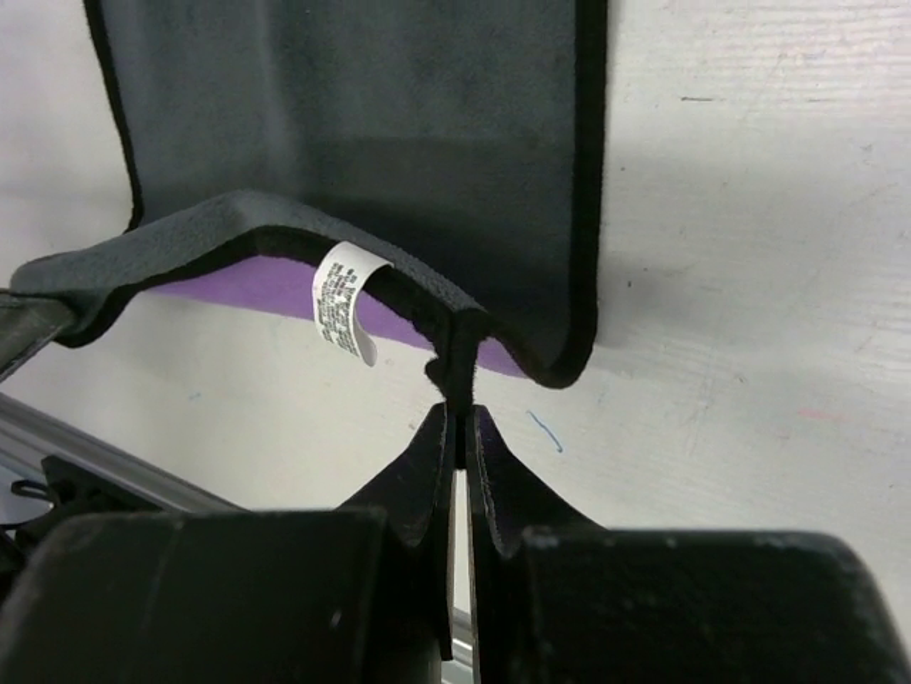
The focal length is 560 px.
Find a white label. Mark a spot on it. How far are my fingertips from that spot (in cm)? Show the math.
Where the fingertips would meet: at (461, 418), depth ≈ 14.9 cm
White label: at (339, 278), depth ≈ 15.9 cm
Forward = object depth − fingertip depth = 15.9 − 14.9 = 1.0 cm
Right of the fingertips ≈ -3.5 cm
Down from the fingertips ≈ -3.8 cm
Total distance = √(forward² + right² + down²) = √(1.0² + (-3.5)² + (-3.8)²) = 5.3 cm
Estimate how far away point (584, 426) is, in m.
0.243
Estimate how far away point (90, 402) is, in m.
0.461
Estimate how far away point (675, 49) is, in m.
0.179
